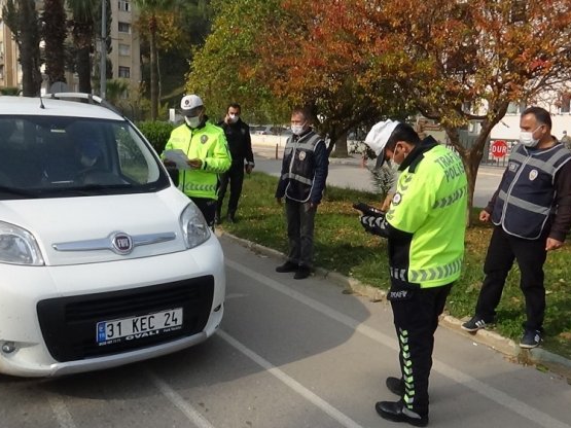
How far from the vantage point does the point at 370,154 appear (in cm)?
1127

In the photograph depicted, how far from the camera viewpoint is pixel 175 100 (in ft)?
193

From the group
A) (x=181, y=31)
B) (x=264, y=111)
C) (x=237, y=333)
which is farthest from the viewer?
(x=181, y=31)

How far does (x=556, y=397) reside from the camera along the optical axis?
13.5 feet

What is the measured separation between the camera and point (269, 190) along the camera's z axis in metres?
13.2

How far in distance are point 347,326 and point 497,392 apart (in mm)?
1483

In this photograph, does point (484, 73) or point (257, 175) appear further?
point (257, 175)

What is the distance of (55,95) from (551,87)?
19.5ft

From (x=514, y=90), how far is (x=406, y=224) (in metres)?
4.59

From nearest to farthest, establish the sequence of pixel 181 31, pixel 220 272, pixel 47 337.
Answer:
pixel 47 337, pixel 220 272, pixel 181 31

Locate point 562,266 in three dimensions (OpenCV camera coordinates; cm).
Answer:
(314, 60, 693)

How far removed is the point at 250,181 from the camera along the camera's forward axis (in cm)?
1492

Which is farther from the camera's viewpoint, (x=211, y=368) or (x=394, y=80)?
(x=394, y=80)

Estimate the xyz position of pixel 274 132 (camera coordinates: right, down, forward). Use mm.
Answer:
(-904, -6482, 47866)

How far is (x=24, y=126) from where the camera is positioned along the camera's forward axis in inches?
181

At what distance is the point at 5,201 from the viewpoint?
3.94 metres

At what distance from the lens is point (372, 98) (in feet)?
31.5

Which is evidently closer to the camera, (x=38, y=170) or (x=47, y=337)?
(x=47, y=337)

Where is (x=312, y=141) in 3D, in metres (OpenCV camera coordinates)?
(0.29, -0.79, 6.57)

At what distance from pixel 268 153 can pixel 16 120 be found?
3065 cm

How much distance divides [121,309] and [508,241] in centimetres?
303

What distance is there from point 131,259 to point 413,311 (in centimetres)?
172

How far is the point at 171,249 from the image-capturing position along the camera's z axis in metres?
3.92
